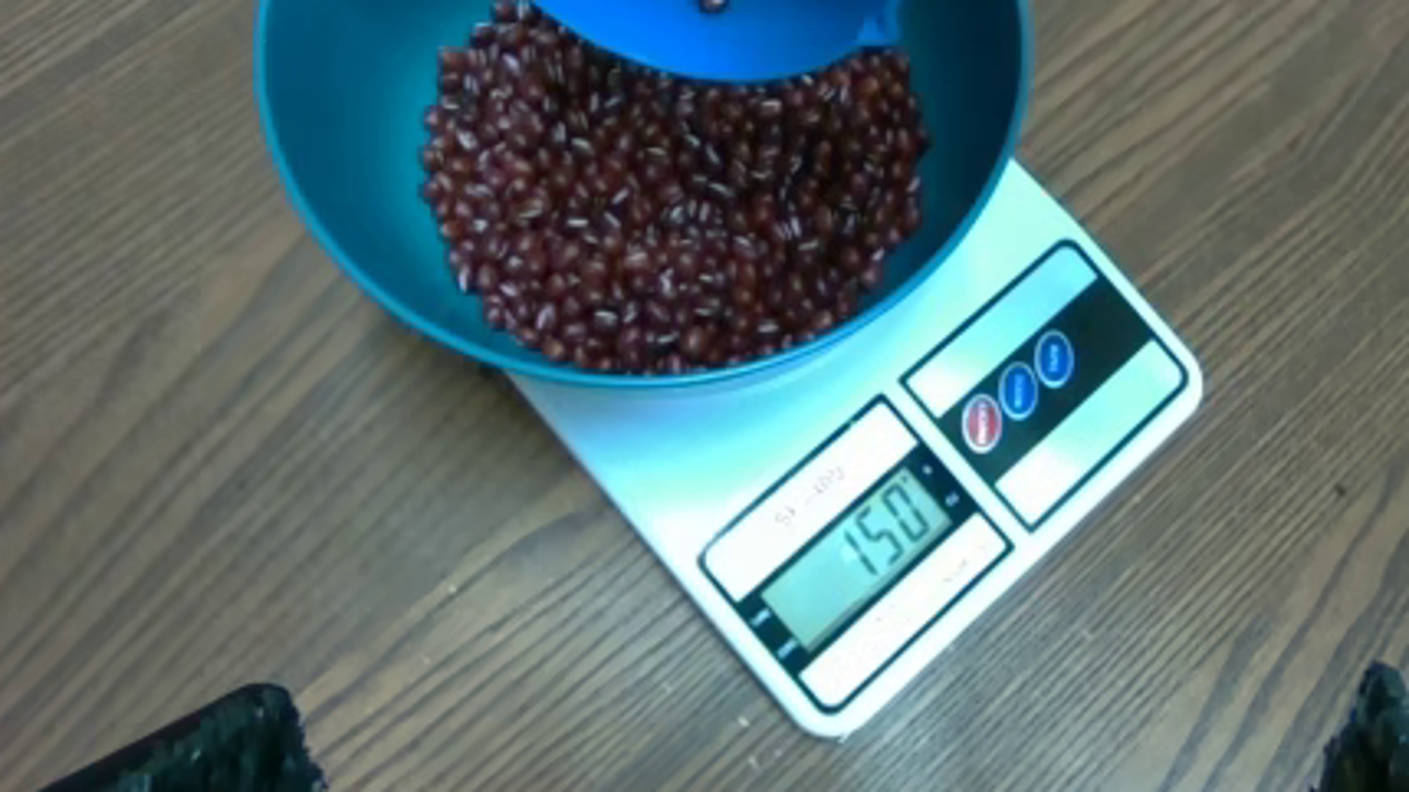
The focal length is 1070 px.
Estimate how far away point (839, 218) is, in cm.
27.4
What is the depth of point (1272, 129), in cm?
35.1
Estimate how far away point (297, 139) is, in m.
0.226
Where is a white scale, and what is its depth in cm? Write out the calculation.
Pixel: (849, 488)
Opposite edges: (669, 567), (1078, 226)
Span in the image = sqrt((1078 - 669)**2 + (567 - 226)**2) = 533 px
True span ~ 15.2 cm
Depth = focal length * true span / span in the image = 1070 * 15.2 / 533 = 30.5 cm
